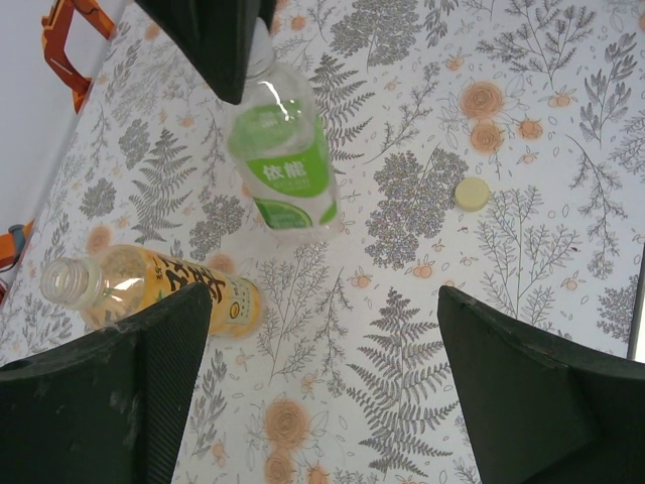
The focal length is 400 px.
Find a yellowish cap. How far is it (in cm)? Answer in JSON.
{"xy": [471, 192], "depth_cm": 35.9}
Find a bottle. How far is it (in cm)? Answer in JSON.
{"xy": [113, 284], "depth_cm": 24.6}
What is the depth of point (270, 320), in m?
0.405
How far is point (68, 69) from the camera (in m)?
0.599
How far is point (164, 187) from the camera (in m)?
0.497
